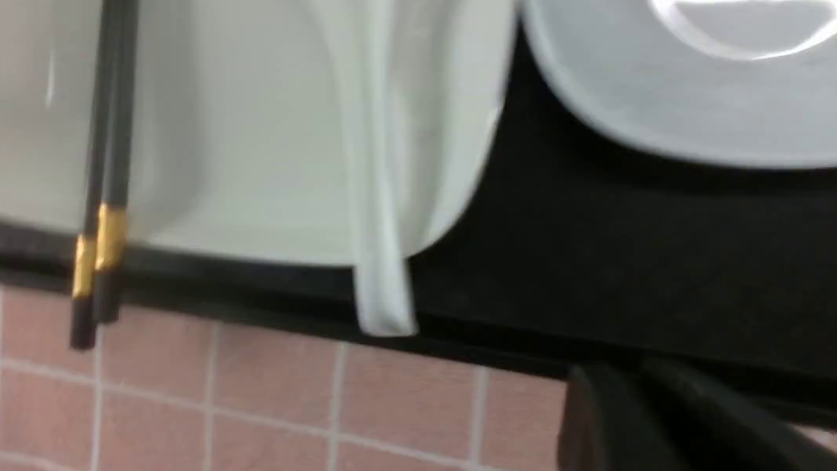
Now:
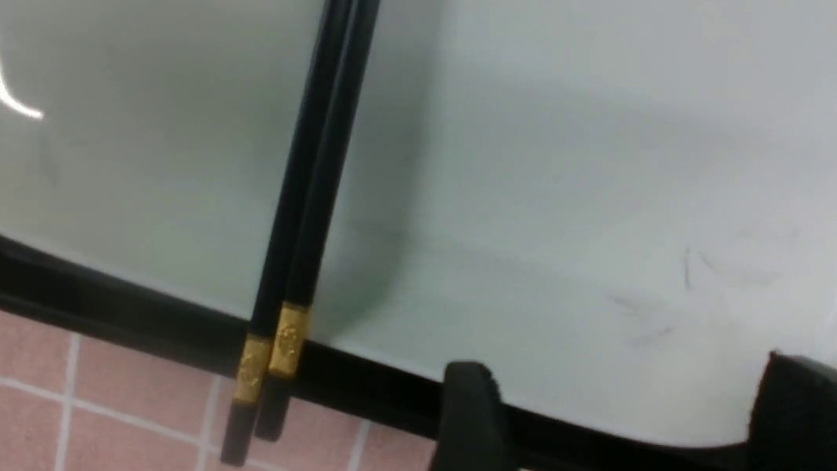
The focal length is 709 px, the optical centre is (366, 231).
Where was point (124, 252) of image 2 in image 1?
[7, 198]
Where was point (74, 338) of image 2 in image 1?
[0, 298]
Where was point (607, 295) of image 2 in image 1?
[356, 174]
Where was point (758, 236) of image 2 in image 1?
[446, 99]
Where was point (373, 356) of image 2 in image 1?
[183, 246]
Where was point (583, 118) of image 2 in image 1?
[311, 41]
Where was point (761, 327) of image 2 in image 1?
[455, 164]
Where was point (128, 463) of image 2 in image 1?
[44, 411]
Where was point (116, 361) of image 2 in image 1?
[28, 316]
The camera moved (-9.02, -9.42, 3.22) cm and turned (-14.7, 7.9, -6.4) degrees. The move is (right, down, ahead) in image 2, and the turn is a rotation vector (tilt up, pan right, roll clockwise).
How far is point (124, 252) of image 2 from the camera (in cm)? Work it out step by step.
Match in image 1: (7, 198)
Lens distortion: small
With the camera's turn undone = (7, 198) rotated by (14.7, -7.9, 6.4) degrees = (-134, -55)
Disparity in y = -55 - 252 = -307 px
Pixels from centre = -55 - 231 = -286 px
Depth = (focal length · move down - pixels from centre · move ahead) / disparity = (709 · (-9.42) - (-286) · 3.22) / (-307) = (-6678.78 - (-920.92)) / (-307) = -5757.86 / (-307) = 18.8 cm
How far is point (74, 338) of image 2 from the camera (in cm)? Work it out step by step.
Match in image 1: (0, 298)
Lens distortion: small
With the camera's turn undone = (0, 298) rotated by (14.7, -7.9, 6.4) degrees = (-137, 61)
Disparity in y = 61 - 338 = -277 px
Pixels from centre = 61 - 231 = -170 px
Depth = (focal length · move down - pixels from centre · move ahead) / disparity = (709 · (-9.42) - (-170) · 3.22) / (-277) = (-6678.78 - (-547.4)) / (-277) = -6131.38 / (-277) = 22.1 cm
